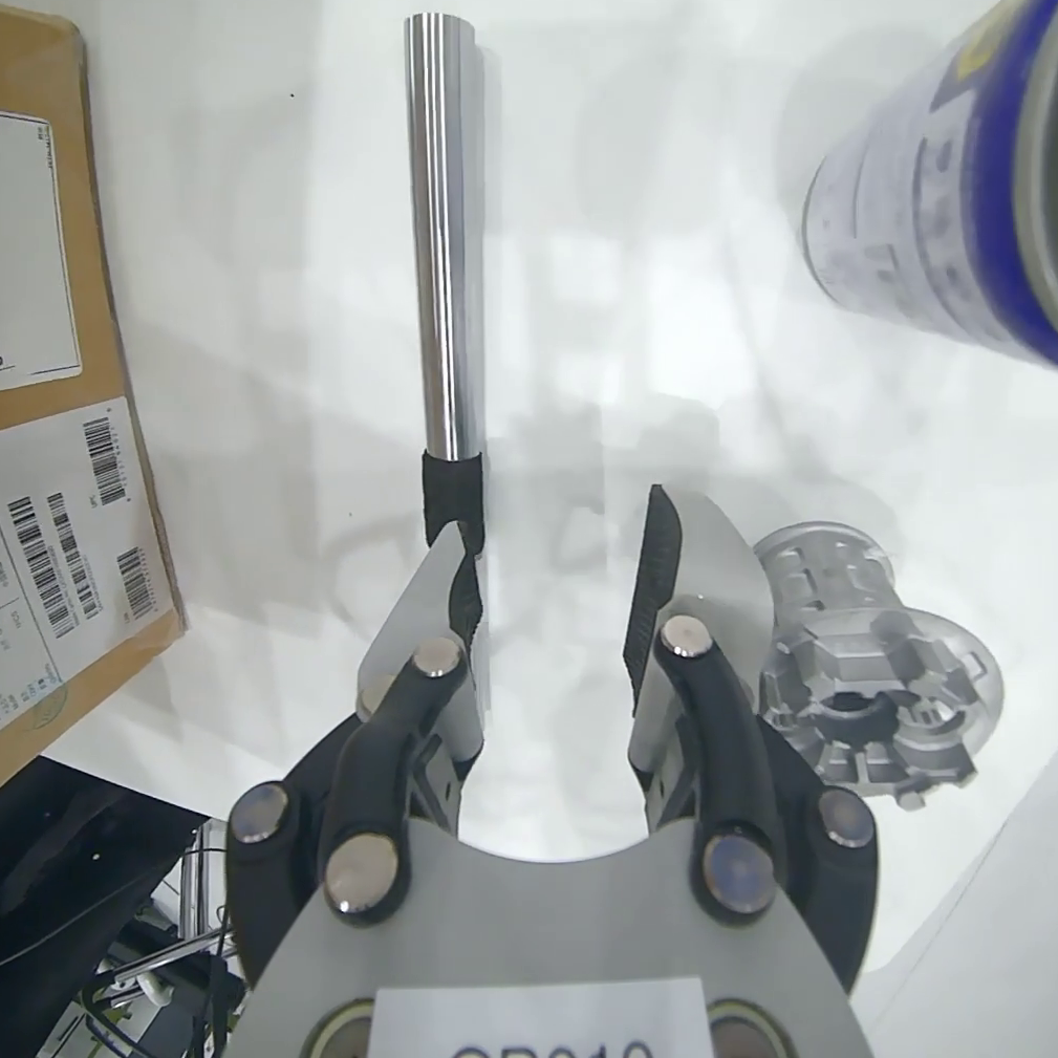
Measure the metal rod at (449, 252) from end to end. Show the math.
Actual size: about 10.9 cm
Opposite edges: (441, 13), (457, 460)
Size in the image = sqrt((457 - 441)^2 + (460 - 13)^2) = 447 px
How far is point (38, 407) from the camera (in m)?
0.157
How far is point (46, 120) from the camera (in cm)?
13.1
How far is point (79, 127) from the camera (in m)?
0.140
